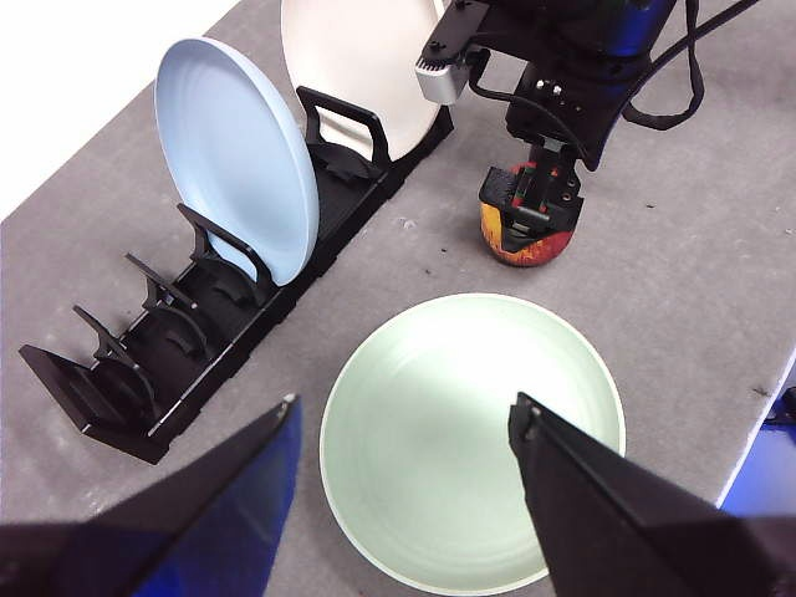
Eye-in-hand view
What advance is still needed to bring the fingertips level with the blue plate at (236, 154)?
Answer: Roughly 37.2 centimetres ahead of the tips.
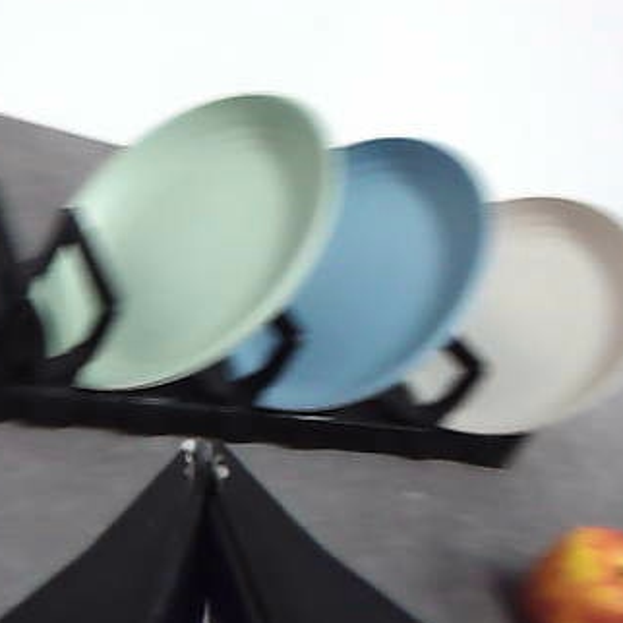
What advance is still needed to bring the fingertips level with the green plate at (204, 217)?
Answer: Roughly 39.9 centimetres ahead of the tips.
